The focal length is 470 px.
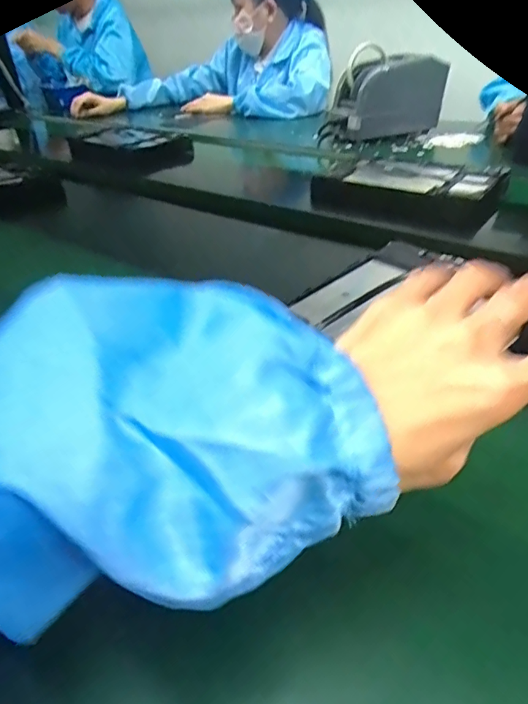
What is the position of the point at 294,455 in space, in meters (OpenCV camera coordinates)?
(0.009, 0.030, 0.137)

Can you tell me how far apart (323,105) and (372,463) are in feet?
4.341

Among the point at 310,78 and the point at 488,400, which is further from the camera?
the point at 310,78

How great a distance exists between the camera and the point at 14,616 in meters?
0.157

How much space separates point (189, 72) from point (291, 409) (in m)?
1.643

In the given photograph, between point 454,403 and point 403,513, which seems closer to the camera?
point 454,403

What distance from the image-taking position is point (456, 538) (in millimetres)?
789

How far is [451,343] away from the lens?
6.26 inches

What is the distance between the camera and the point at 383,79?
35.97 inches

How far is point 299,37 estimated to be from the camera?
4.367ft

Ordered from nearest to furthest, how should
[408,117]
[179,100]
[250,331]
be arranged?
1. [250,331]
2. [408,117]
3. [179,100]

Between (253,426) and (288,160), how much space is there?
1416 mm

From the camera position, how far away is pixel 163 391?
0.493ft

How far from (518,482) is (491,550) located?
12.1cm

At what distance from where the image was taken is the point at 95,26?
1.837 m

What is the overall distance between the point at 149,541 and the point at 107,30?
2.307 metres

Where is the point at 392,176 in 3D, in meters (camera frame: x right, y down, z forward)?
(0.187, -0.256, 0.687)

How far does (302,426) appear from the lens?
140mm

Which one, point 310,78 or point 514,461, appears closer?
point 514,461

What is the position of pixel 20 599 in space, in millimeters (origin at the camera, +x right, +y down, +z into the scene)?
(-79, 81, 153)

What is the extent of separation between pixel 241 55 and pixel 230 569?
1663mm

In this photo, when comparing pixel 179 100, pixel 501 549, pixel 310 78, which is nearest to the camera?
pixel 501 549

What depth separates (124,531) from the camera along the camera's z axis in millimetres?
130
